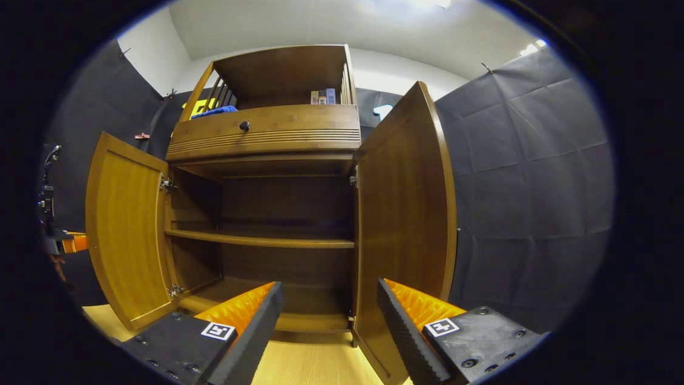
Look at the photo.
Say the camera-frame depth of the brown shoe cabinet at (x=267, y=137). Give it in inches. It's about 16.6 in away.
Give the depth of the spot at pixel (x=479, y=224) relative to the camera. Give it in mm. It's about 791 mm away.
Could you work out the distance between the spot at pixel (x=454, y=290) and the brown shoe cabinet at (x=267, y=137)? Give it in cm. ~120.4 cm
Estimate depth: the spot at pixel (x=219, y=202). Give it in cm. About 67.8 cm.
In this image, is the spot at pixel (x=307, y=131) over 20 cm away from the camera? yep
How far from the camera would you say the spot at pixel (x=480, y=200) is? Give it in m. It's about 0.806 m away.
